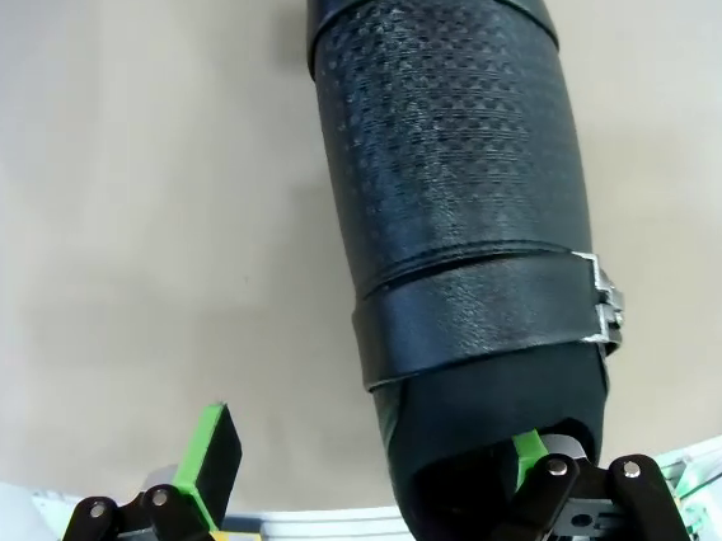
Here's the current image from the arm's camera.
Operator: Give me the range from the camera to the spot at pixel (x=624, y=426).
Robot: ~0.232 m
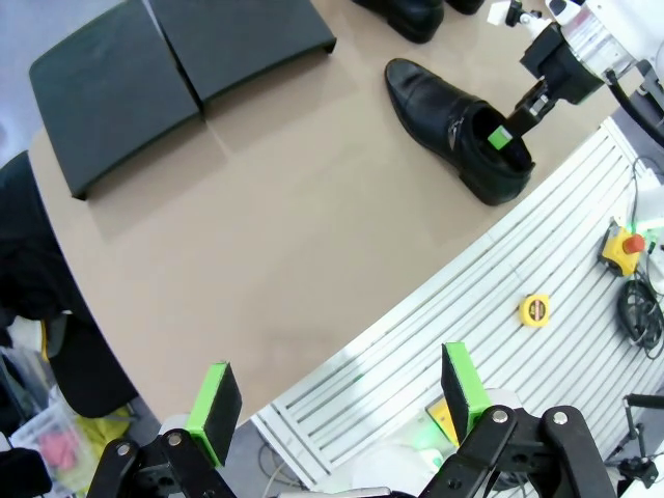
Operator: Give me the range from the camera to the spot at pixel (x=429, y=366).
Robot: ~0.613 m
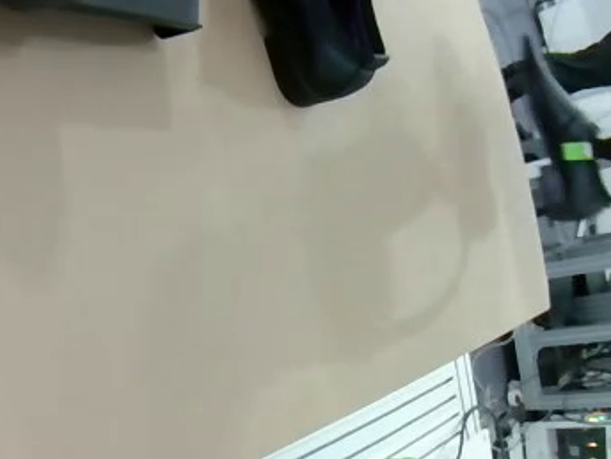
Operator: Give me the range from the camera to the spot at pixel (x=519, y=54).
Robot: ~3.540 m
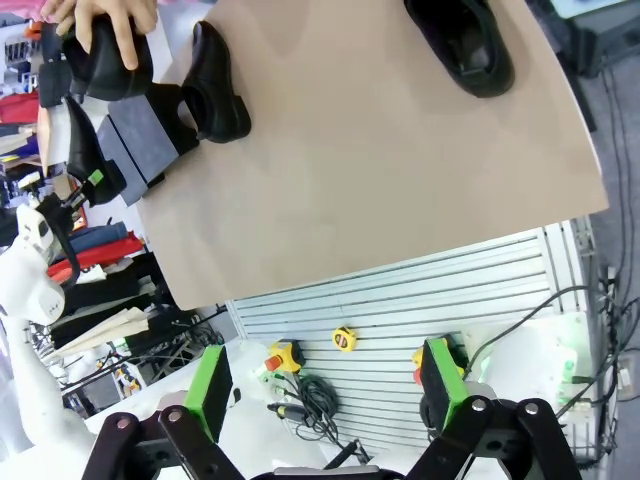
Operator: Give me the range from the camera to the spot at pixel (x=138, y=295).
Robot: ~1.857 m
